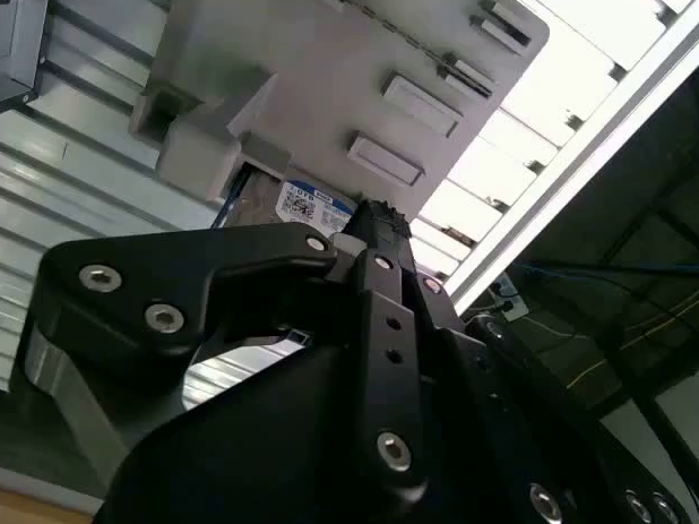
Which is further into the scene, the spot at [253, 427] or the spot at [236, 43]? The spot at [236, 43]
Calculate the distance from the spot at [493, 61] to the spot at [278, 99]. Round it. 6 in
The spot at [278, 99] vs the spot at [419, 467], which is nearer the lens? The spot at [419, 467]
